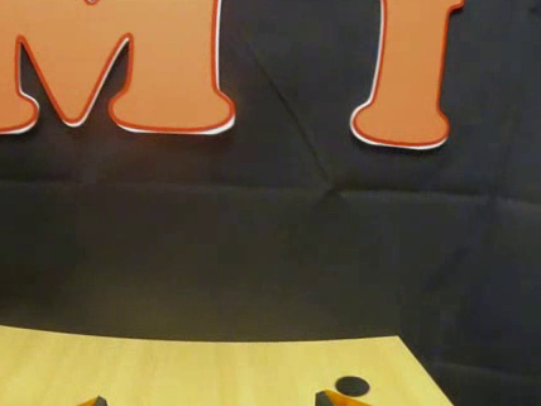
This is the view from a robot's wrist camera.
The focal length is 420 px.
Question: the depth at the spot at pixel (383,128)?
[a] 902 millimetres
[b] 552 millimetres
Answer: b

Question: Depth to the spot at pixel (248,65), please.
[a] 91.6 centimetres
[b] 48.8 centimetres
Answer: b

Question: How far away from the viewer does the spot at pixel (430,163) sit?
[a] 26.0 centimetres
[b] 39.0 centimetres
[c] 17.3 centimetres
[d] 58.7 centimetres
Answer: d

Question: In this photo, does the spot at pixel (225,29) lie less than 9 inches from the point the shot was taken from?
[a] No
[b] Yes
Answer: a

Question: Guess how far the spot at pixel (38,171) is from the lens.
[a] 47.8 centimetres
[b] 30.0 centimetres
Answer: a

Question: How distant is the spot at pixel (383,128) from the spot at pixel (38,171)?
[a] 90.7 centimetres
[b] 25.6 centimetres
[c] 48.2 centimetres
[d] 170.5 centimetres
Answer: c

